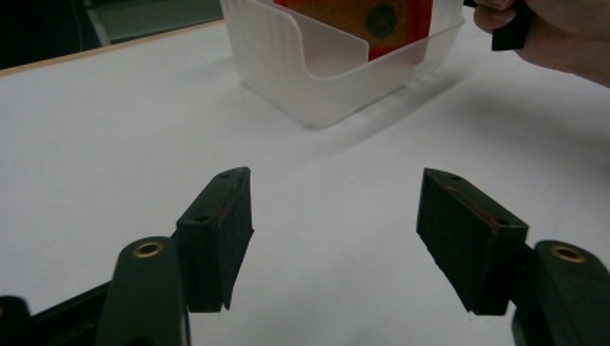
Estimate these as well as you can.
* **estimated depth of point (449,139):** 26.6 cm
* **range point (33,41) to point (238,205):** 179.9 cm
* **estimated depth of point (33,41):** 133.9 cm
